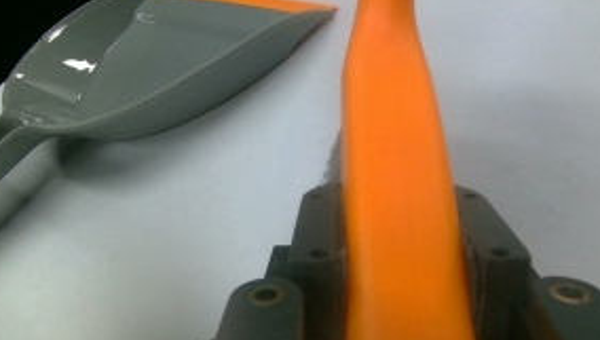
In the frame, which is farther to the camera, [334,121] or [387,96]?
[334,121]

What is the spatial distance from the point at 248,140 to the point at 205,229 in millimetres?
48

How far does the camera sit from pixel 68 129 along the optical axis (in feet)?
0.74

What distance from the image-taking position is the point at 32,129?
0.24m

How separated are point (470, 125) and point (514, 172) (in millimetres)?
28

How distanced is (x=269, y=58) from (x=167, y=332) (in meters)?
0.14

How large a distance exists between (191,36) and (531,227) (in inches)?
9.39

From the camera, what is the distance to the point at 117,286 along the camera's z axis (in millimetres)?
195

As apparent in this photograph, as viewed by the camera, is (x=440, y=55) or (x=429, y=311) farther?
(x=440, y=55)

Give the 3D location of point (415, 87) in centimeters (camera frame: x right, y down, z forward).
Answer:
(2.2, -1.6, 8.8)

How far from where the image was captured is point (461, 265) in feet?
0.25

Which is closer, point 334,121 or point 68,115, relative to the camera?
point 334,121

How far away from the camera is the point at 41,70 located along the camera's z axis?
11.82 inches

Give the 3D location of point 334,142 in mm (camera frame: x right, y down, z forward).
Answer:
(15, -11, 192)

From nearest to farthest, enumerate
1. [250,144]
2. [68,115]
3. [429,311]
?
[429,311], [250,144], [68,115]

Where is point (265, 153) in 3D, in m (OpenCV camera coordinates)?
(-0.015, -0.007, 0.208)

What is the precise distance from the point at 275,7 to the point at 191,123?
0.290 feet

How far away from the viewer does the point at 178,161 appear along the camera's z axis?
0.757 feet

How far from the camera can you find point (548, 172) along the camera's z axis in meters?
0.14

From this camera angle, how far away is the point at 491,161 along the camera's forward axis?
0.15 m

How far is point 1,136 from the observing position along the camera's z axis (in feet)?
0.80

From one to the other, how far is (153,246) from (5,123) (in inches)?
4.46

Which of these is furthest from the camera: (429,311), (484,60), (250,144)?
(250,144)
